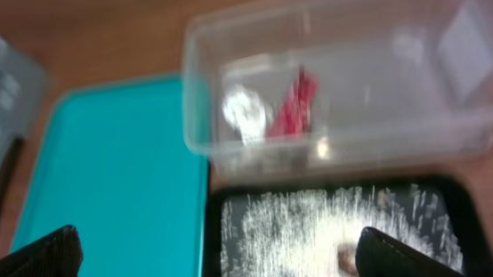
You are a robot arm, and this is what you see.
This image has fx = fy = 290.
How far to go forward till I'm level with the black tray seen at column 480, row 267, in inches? 4.9
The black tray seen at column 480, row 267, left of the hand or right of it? right
